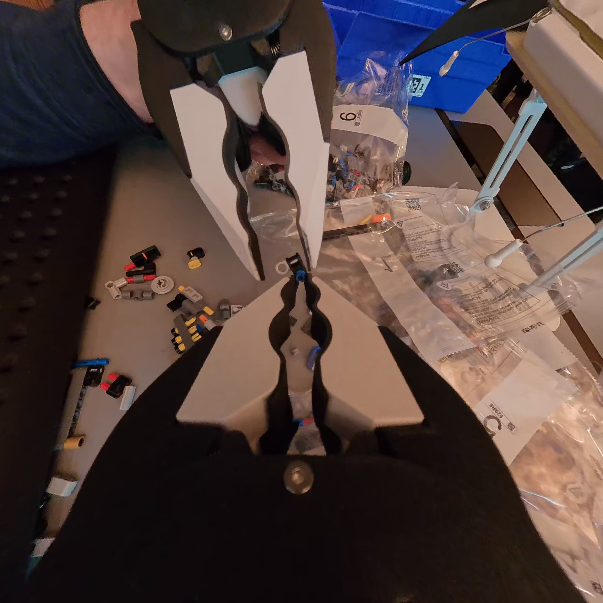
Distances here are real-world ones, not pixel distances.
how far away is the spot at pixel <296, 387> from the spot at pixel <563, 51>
approximately 317 millimeters

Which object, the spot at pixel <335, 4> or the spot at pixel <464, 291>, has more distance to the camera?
the spot at pixel <335, 4>

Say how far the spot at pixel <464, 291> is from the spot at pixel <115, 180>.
approximately 387 millimeters

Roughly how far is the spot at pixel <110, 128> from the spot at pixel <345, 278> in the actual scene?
approximately 266 millimeters

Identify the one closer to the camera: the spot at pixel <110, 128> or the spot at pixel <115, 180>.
the spot at pixel <110, 128>

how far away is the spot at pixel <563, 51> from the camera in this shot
approximately 180 millimeters

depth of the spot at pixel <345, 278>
approximately 268 millimeters

